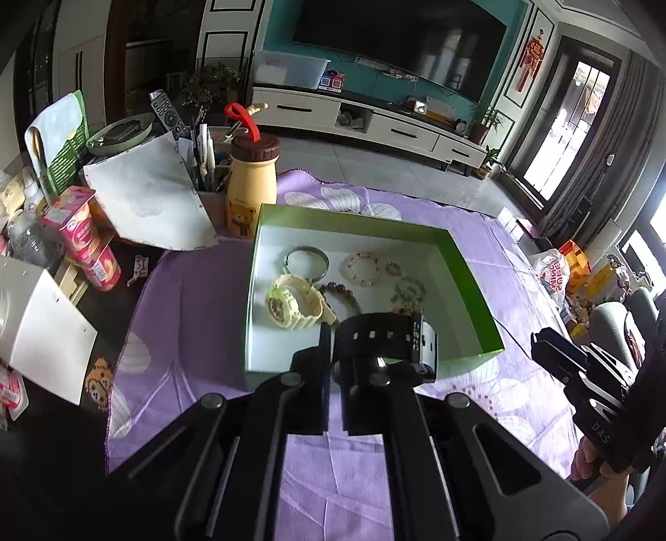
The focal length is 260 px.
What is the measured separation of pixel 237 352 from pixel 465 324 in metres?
0.28

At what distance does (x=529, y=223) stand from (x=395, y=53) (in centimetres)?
190.3

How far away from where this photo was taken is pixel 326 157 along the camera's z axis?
1.59 meters

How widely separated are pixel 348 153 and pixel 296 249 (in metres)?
1.58

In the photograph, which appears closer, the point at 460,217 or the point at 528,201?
the point at 460,217

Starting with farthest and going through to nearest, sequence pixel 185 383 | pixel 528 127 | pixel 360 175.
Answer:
pixel 528 127, pixel 360 175, pixel 185 383

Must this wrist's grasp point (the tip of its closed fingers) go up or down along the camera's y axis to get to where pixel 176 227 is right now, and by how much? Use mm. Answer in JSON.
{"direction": "up", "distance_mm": 78}

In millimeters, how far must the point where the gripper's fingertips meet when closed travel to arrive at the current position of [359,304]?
187

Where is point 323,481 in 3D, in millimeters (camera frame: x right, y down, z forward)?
(-9, 201, 173)

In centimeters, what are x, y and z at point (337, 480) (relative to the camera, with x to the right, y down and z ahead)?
(0.4, 20.3, 17.6)

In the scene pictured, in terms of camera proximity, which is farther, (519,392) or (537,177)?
(537,177)

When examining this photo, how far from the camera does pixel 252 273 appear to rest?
0.764 ft

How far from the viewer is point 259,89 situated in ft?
4.29

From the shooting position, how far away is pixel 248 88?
134.9 centimetres

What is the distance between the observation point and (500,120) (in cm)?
186.1

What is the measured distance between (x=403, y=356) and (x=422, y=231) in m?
0.30

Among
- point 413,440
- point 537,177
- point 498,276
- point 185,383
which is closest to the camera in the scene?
point 413,440

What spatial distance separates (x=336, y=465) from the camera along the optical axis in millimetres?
187

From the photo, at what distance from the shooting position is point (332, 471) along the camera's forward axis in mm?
181

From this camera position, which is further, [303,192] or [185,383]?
[303,192]

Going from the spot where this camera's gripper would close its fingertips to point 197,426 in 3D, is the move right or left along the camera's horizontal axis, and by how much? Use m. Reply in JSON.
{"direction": "left", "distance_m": 0.037}

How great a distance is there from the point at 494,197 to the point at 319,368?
8.597ft

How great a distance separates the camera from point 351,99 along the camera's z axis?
149.4 centimetres

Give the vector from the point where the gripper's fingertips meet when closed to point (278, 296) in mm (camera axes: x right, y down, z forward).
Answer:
(-55, -2, 123)

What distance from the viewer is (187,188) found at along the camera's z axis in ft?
0.95

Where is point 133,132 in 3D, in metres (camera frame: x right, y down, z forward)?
(-0.328, -0.216, 0.281)

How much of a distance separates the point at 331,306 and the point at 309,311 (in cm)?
2.9
